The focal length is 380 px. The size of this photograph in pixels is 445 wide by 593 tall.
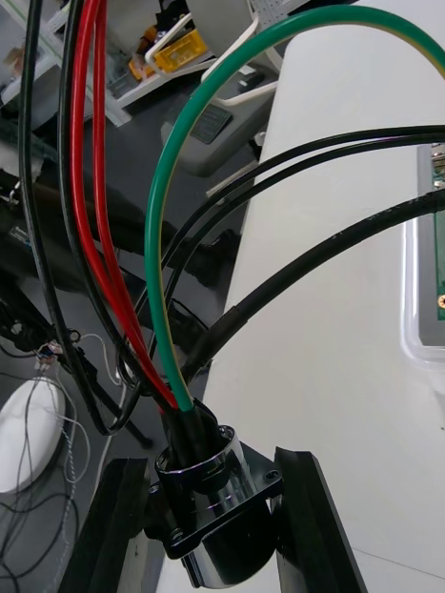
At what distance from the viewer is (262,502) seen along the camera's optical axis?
0.293 feet

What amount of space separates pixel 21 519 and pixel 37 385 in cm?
58.8

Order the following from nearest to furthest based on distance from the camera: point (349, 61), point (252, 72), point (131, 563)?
point (131, 563) → point (349, 61) → point (252, 72)

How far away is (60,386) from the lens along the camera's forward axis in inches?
70.25

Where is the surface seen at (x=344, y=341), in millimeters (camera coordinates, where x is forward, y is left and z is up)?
(401, -131, -49)

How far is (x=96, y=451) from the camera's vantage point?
5.216 ft

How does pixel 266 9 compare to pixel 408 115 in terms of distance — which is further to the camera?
pixel 266 9

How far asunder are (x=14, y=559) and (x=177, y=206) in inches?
70.15

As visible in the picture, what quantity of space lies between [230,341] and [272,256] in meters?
0.131

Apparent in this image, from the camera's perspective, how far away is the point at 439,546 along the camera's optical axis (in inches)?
10.96

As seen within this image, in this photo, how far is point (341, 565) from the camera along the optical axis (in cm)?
6.3

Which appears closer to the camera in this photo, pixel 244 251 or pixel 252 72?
pixel 244 251

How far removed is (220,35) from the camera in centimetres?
111.5

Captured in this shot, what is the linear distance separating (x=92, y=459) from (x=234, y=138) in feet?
4.587

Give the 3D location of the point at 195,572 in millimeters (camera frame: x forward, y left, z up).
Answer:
(87, 6, -65)

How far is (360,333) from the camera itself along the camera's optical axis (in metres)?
0.396

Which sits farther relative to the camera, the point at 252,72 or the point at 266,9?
the point at 266,9

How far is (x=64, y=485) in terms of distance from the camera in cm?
159.3

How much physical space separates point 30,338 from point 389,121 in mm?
675

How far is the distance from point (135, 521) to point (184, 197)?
2.051 metres

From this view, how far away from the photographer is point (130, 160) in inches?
103.53

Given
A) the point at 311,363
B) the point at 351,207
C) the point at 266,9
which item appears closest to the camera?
the point at 311,363

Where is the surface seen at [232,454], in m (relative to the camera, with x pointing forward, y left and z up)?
(0.093, -0.003, -0.039)
